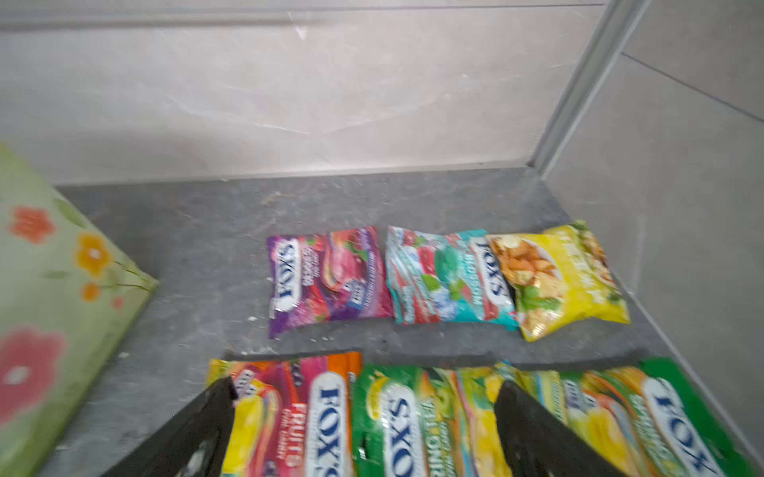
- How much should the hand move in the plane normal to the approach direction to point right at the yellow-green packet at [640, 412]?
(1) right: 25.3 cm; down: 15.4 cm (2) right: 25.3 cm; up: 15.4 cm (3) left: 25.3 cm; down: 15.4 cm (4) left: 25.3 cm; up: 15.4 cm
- 1
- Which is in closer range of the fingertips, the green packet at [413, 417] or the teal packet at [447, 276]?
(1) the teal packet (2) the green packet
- 2
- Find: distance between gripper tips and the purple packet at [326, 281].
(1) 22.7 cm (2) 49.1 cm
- 1
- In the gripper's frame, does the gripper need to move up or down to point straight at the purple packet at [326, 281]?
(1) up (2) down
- 2
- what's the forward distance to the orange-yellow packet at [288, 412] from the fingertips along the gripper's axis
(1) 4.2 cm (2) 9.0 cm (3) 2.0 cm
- 2
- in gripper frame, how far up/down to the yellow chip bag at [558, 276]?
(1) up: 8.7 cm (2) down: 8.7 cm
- 2
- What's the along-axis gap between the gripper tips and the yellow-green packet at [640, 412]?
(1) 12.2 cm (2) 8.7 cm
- 2
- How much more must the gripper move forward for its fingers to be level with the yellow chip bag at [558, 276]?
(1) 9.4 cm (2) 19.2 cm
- 2
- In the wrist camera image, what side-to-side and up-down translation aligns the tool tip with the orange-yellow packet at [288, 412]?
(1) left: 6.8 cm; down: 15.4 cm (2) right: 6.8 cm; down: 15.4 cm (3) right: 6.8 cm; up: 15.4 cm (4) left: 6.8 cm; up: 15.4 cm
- 1
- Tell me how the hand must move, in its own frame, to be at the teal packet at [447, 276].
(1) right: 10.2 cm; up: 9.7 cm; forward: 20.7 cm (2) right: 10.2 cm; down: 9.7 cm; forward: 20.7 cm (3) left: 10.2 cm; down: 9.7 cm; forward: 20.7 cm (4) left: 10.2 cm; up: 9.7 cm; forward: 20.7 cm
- 2
